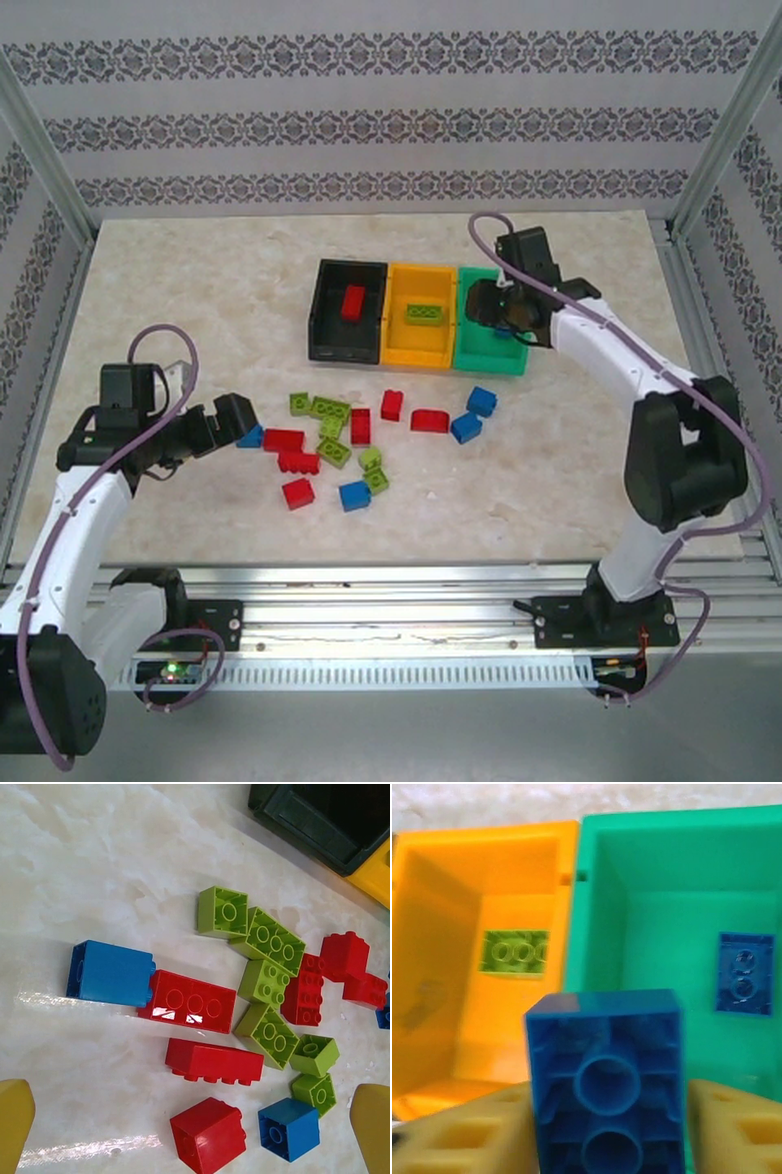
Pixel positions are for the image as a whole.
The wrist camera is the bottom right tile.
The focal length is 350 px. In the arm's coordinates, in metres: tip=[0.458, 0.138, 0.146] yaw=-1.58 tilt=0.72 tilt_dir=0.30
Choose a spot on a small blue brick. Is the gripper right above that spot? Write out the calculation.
Small blue brick: pixel (744, 973)
Going straight down, the gripper lands at: (616, 1097)
Gap right in the picture ≈ 0.048 m
Gap up in the picture ≈ 0.055 m
Picture right, in the arm's axes = (cos(yaw), sin(yaw)) = (cos(-1.58), sin(-1.58)) = (-0.009, -1.000)
Picture up, in the arm's axes = (-sin(yaw), cos(yaw)) = (1.000, -0.009)
Move = gap right * picture right + gap up * picture up = 0.048 * (-0.009, -1.000) + 0.055 * (1.000, -0.009) = (0.055, -0.048) m
Target = tip + move = (0.458, 0.138) + (0.055, -0.048) = (0.513, 0.090) m
Distance to move = sqrt(0.055^2 + (-0.048)^2) = 0.073 m
Lined up (within 0.02 m)? 0.073 >= 0.02, so no
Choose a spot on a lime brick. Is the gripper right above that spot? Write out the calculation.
Lime brick: pixel (515, 952)
Going straight down, the gripper lands at: (616, 1097)
Gap right in the picture ≈ -0.099 m
Gap up in the picture ≈ 0.077 m
Picture right, in the arm's axes = (cos(yaw), sin(yaw)) = (cos(-1.58), sin(-1.58)) = (-0.009, -1.000)
Picture up, in the arm's axes = (-sin(yaw), cos(yaw)) = (1.000, -0.009)
Move = gap right * picture right + gap up * picture up = -0.099 * (-0.009, -1.000) + 0.077 * (1.000, -0.009) = (0.078, 0.098) m
Target = tip + move = (0.458, 0.138) + (0.078, 0.098) = (0.536, 0.236) m
Distance to move = sqrt(0.078^2 + 0.098^2) = 0.125 m
Lined up (within 0.02 m)? 0.125 >= 0.02, so no
